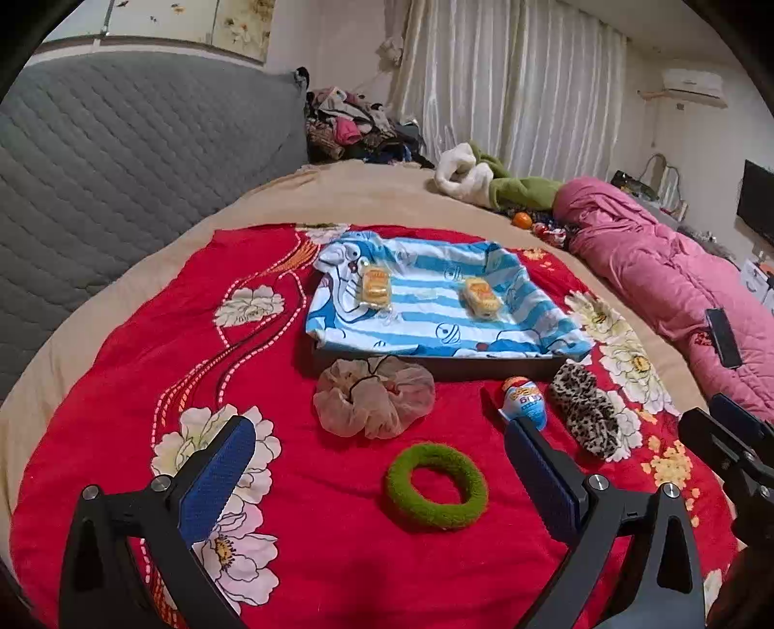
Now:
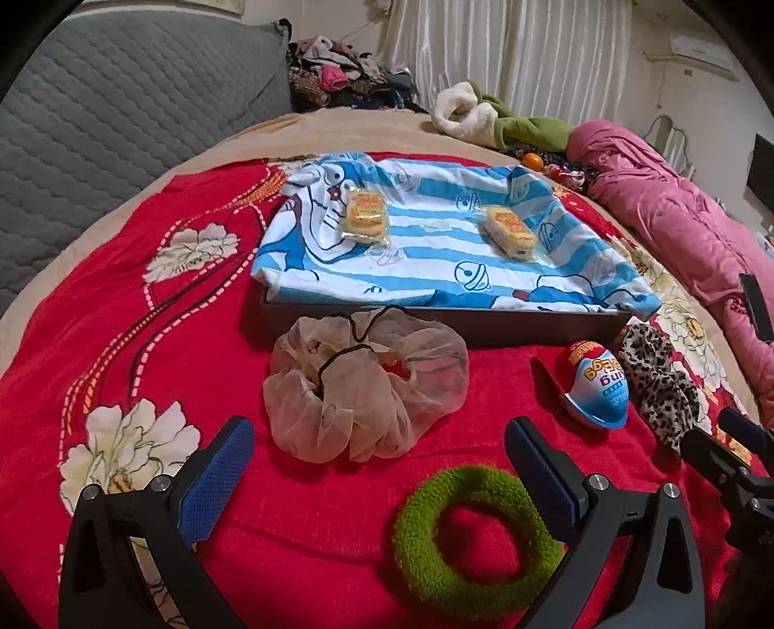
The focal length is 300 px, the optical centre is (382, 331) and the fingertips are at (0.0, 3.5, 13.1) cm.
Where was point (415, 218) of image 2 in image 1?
[412, 287]
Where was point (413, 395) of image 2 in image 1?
[401, 404]
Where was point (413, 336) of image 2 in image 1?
[402, 371]
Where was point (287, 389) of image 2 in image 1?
[331, 399]
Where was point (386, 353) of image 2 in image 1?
[386, 381]
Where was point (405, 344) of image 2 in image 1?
[397, 376]
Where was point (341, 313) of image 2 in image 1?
[361, 358]
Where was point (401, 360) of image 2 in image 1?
[394, 385]
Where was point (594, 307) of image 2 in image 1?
[532, 354]
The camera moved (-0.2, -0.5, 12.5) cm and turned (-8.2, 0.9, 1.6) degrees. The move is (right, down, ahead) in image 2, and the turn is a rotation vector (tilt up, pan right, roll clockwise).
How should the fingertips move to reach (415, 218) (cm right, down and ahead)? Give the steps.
In image 1: (412, 287)
Lens distortion: too large to triangulate
Estimated depth ≈ 32.4 cm
Right of the camera ≈ 3.8 cm
Down from the camera ≈ -12.9 cm
From the fingertips = (right, down, depth) - fingertips = (3.8, -12.9, 32.4) - (0.0, 3.5, 13.1) = (3.8, -16.4, 19.3) cm
Between the fingers? no
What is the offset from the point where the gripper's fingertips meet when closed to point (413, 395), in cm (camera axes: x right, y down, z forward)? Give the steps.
In image 1: (401, 404)
Lens distortion: small
With the camera's turn undone = (401, 404) rotated by (8.2, -0.9, -1.6) degrees = (397, 359)
Parallax in y = 359 - 395 = -36 px
Pixels from centre = 359 - 331 = 28 px
Depth = (focal length * move down - pixels from centre * move ahead) / parallax = (300 * (-0.5) - 28 * 12.5) / (-36) = (-150 - 350) / (-36) = -500 / (-36) = 13.9 cm
Right of the camera = (x - centre x) * depth / focal length = (413 - 382) * 13.9 / 300 = 1.4 cm
Down from the camera = (y - centre y) * depth / focal length = (395 - 331) * 13.9 / 300 = 3.0 cm
From the fingertips = (right, down, depth) - fingertips = (1.4, 3.0, 13.9) - (0.0, 3.5, 13.1) = (1.4, -0.5, 0.8) cm
Between the fingers? maybe
